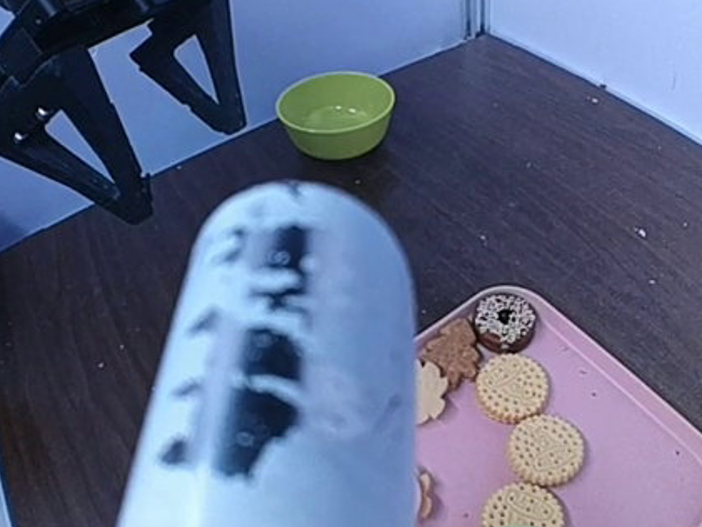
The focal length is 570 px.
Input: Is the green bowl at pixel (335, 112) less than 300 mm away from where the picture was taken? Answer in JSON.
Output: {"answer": false}
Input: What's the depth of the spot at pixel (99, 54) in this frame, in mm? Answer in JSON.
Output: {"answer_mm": 487}
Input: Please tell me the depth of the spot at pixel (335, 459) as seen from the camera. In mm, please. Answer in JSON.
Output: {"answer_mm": 69}
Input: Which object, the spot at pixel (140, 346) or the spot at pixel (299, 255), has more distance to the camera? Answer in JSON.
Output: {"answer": "spot at pixel (140, 346)"}
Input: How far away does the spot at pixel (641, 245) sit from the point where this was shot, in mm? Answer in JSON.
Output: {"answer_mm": 431}
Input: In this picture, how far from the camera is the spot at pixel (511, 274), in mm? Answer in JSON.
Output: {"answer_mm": 425}
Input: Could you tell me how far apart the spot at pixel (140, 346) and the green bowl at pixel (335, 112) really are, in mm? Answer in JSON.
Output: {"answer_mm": 308}
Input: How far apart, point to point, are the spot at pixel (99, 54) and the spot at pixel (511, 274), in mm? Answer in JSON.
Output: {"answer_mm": 428}
